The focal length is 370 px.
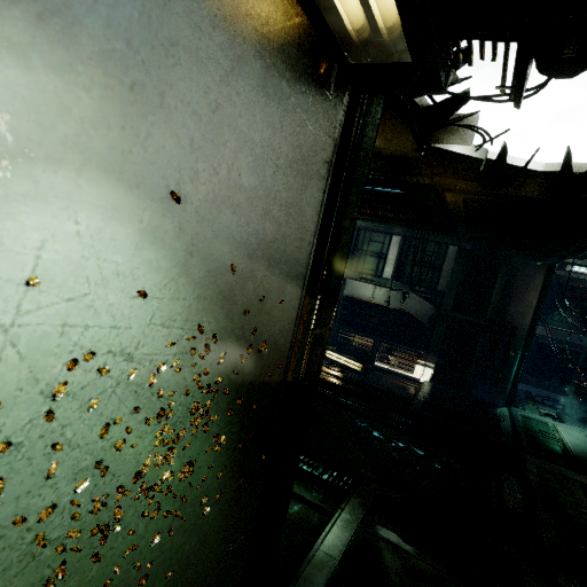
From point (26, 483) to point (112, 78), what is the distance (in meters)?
0.85

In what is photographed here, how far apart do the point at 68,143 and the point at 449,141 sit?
375 cm

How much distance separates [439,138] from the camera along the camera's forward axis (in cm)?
369

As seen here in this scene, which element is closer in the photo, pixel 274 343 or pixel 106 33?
pixel 106 33

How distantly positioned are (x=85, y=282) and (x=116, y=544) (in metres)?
0.80

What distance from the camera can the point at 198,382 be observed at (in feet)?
3.37

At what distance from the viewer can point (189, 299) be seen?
1077 millimetres

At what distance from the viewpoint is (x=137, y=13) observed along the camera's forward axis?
2.47ft

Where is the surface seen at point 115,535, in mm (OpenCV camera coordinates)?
(-510, 697, 1036)

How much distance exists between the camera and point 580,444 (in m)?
8.71

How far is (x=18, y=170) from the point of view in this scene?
638 mm

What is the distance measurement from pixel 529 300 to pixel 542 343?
4011 mm

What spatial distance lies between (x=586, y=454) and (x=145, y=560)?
10334mm

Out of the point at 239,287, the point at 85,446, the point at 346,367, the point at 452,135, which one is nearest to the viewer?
the point at 85,446

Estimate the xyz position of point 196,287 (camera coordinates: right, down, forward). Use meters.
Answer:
(-0.29, -0.02, 1.09)

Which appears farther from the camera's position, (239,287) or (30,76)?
(239,287)

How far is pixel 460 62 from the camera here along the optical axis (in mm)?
2254

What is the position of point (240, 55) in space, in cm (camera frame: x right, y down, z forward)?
(-14, -65, 103)

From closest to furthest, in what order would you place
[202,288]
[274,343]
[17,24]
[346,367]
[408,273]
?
[17,24] → [202,288] → [274,343] → [346,367] → [408,273]

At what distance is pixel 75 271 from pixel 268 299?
80cm

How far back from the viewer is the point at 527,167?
4.02 metres

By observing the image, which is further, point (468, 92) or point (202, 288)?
point (468, 92)

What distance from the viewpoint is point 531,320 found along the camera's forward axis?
10443mm
